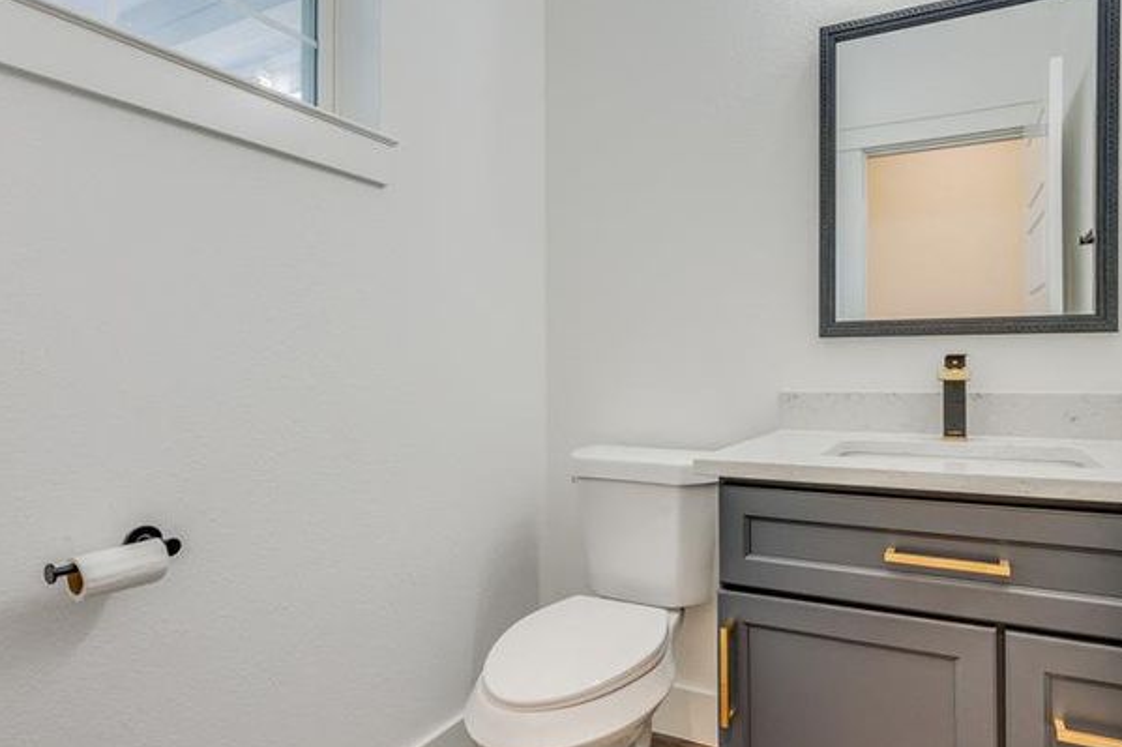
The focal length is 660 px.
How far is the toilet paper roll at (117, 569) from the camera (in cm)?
95.6
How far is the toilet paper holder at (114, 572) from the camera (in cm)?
104.2
